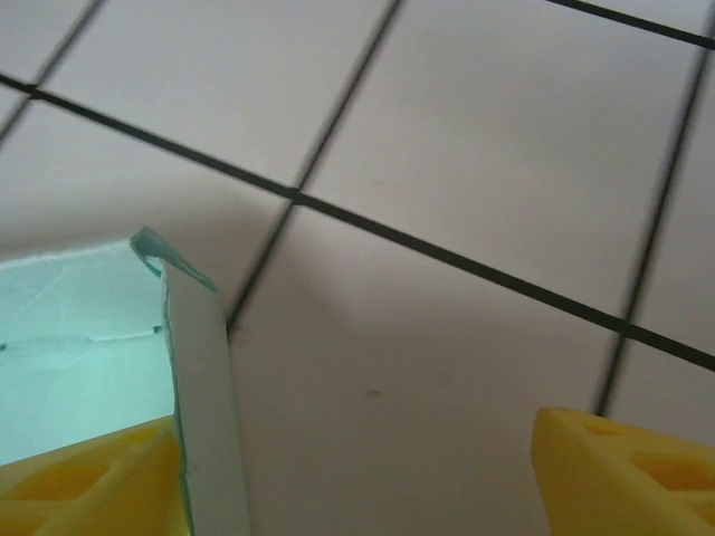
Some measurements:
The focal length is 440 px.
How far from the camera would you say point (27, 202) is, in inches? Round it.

5 in

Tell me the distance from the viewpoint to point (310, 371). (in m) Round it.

0.12 m

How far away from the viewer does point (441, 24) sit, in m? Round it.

0.15 m

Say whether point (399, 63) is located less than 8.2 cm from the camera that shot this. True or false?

false

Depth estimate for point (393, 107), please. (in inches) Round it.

6 in

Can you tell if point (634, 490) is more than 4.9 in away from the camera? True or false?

false

